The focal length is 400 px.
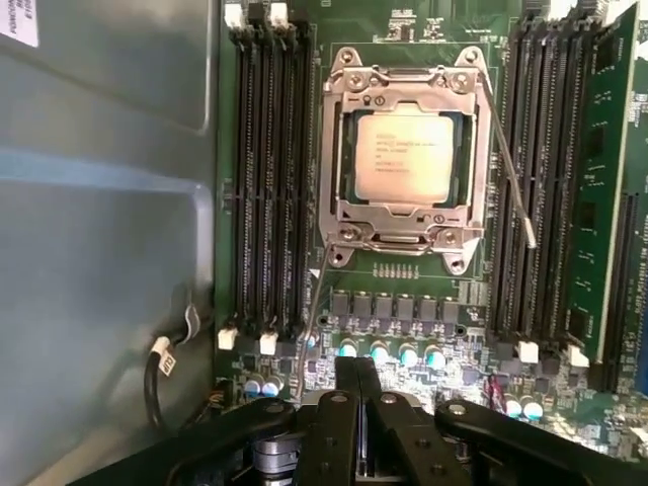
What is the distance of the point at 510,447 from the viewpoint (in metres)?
0.090

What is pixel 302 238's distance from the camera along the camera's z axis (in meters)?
0.190

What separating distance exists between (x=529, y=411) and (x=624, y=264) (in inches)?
3.06

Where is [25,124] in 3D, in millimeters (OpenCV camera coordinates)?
(-71, -29, 94)

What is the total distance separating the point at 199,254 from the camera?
0.646ft

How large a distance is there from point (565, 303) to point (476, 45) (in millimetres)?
122

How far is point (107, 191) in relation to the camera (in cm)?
12.8

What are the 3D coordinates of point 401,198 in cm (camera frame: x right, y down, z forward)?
(3.4, -2.2, 18.0)

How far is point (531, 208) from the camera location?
0.584 feet

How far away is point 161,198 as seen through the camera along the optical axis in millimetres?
160

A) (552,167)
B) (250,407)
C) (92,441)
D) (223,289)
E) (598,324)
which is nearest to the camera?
(250,407)

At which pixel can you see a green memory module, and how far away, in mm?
[596, 201], 158 mm

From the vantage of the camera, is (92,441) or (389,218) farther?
(389,218)

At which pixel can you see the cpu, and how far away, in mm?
(403,157), 178 mm

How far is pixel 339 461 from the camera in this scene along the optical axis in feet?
0.264

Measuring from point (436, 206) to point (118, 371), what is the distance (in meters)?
0.143

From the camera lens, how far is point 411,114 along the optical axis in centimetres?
17.6

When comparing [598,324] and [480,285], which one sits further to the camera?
[480,285]

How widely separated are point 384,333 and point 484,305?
0.160 feet
